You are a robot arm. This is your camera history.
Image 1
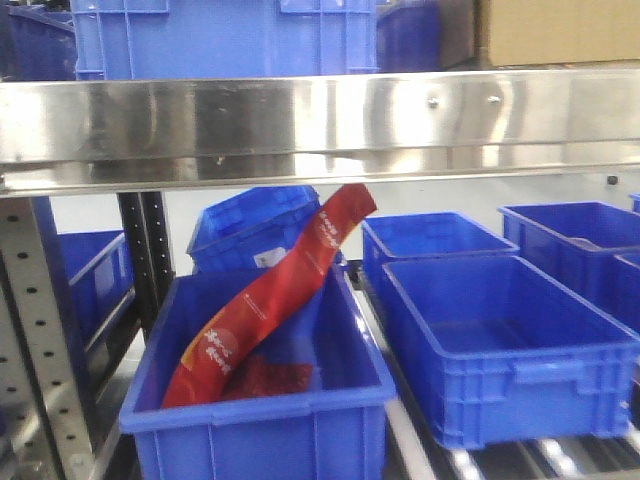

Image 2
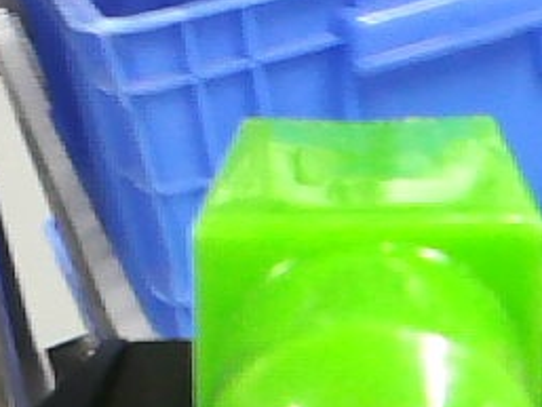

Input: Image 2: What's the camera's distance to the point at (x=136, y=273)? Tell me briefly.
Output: Roughly 51.8 cm from the viewpoint.
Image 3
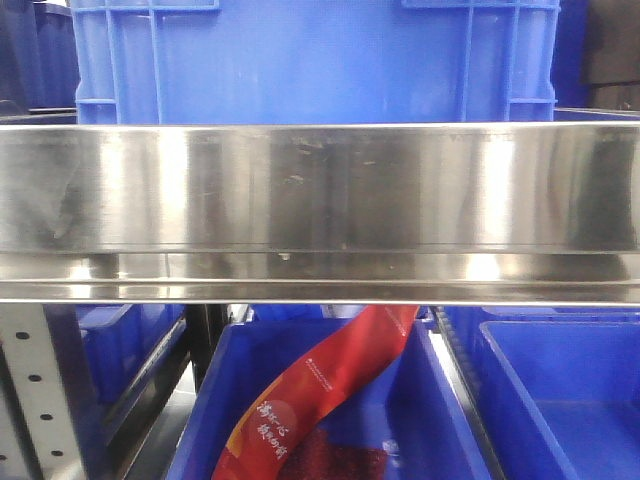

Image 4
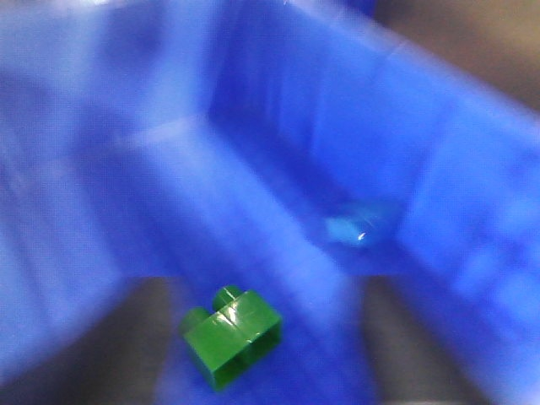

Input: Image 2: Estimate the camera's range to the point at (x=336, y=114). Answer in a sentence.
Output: The depth is 47.2 cm.
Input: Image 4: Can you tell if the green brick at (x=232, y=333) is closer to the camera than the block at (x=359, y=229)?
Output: yep
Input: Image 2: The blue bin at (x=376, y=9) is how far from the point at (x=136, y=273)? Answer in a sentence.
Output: It comes to 17.8 cm.
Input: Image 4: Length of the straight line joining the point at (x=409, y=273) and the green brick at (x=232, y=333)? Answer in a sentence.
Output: I get 16.7 cm.
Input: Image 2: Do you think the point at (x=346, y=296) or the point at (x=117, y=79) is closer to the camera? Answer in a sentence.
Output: The point at (x=346, y=296) is nearer the lens.
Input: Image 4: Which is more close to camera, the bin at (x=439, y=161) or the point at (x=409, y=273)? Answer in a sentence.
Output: It's the bin at (x=439, y=161).
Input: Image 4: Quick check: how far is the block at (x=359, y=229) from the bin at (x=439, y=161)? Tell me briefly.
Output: Roughly 9.2 cm in a straight line.
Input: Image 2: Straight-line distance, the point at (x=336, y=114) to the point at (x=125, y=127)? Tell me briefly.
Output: About 9.5 cm, straight-line.
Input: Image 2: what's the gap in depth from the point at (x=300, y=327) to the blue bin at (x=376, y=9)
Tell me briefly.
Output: Roughly 35.9 cm farther from the camera.
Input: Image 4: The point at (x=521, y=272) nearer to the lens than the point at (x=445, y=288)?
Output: yep
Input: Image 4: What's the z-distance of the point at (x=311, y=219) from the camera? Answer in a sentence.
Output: It's 39.6 cm away.
